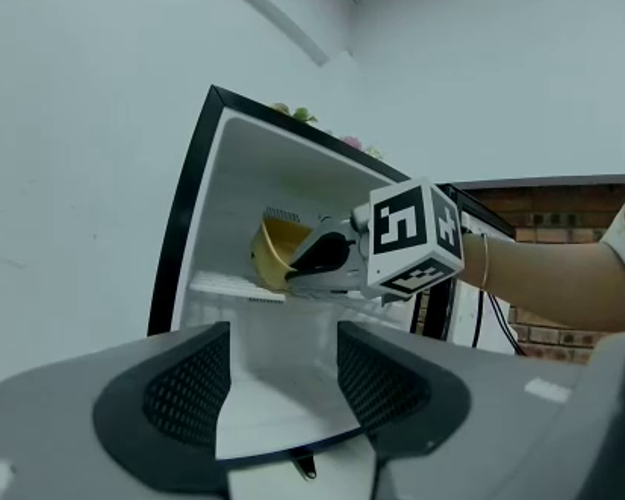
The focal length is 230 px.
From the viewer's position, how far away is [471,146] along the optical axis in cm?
74.2

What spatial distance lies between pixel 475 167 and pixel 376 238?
0.826m

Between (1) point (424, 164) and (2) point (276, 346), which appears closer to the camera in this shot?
(2) point (276, 346)

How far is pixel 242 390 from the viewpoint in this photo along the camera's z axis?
0.391m

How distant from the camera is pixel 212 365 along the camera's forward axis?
3.44 inches

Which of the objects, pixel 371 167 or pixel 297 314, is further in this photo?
pixel 297 314

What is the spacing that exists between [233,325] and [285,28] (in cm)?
126.6

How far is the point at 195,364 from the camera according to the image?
0.074 m

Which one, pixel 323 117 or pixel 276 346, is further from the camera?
pixel 323 117

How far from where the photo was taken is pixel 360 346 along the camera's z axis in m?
0.084

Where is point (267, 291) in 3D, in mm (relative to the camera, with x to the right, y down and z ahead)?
(-60, 57, 304)

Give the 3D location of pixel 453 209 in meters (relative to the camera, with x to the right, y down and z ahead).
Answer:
(0.131, -0.034, 0.196)

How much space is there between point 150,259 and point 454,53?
147.3cm

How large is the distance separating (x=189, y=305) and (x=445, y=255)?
0.407 metres

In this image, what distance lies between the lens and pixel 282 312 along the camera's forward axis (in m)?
0.492

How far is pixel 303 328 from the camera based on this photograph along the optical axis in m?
0.519

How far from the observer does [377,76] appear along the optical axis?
3.305 feet
